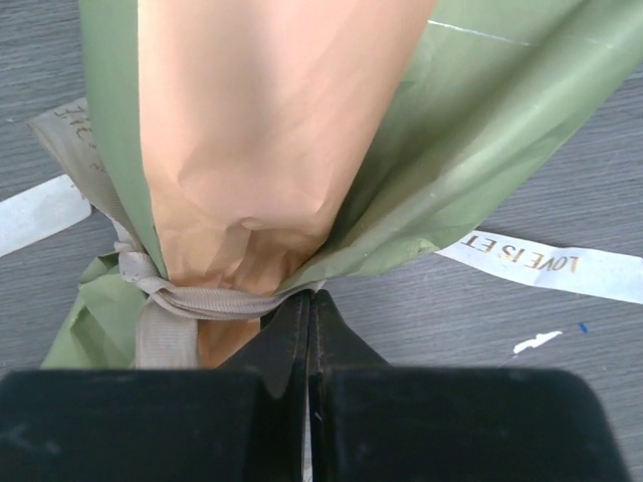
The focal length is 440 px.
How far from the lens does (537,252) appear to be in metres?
0.235

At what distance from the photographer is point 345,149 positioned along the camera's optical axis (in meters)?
0.106

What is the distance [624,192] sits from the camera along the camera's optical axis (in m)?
0.232

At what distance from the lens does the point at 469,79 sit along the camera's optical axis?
132mm

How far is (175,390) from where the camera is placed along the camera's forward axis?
0.107 feet

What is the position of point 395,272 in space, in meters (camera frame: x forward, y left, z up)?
(0.232, -0.039, -0.017)

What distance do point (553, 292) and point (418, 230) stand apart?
0.146 m

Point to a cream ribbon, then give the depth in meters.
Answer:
[197, 301], 0.120 meters

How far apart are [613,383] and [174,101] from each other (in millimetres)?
276

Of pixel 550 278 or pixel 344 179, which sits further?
pixel 550 278

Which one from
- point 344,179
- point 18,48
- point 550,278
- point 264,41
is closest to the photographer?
point 264,41

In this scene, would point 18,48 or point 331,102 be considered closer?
point 331,102

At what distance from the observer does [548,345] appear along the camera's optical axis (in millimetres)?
243

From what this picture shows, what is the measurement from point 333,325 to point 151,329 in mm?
55

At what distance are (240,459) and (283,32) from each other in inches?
3.26

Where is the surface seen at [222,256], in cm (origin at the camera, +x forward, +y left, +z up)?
(12.0, 2.7, -0.4)

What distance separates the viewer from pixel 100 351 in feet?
0.553

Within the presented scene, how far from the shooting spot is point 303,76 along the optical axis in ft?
0.310
